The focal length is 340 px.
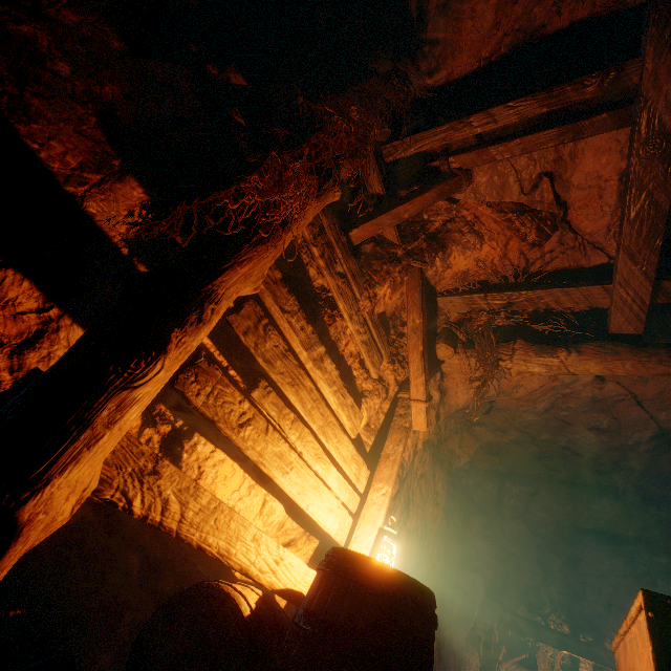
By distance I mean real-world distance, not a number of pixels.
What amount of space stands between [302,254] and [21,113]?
1888 mm

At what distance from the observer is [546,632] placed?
8.24 meters

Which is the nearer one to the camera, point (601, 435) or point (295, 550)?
point (295, 550)

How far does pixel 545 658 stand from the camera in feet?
28.8

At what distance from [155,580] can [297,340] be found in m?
1.76

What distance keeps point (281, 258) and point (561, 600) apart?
1126 cm

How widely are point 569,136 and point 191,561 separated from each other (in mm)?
4282

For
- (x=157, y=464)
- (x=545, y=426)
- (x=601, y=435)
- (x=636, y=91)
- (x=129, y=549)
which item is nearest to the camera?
(x=157, y=464)

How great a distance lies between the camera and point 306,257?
3.04 m

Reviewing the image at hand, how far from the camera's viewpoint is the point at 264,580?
2.16 metres

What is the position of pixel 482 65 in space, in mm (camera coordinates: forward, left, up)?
(2742, -1204, 2207)

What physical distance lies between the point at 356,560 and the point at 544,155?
11.6 ft

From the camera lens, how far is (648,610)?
1677mm

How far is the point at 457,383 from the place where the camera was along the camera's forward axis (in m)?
5.05

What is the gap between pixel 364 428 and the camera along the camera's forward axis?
3863 mm

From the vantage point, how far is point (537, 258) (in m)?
3.72

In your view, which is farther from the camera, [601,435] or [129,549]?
[601,435]

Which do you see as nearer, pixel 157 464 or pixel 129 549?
pixel 157 464

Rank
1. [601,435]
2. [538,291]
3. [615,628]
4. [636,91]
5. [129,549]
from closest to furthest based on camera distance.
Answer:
[129,549]
[636,91]
[538,291]
[601,435]
[615,628]

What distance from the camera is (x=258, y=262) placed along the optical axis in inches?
67.1

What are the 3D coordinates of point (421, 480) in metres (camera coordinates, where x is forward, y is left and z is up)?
(5.65, -1.46, -2.45)

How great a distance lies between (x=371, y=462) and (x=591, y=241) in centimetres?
327

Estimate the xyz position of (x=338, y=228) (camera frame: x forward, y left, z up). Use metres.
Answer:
(2.98, -0.02, 0.96)
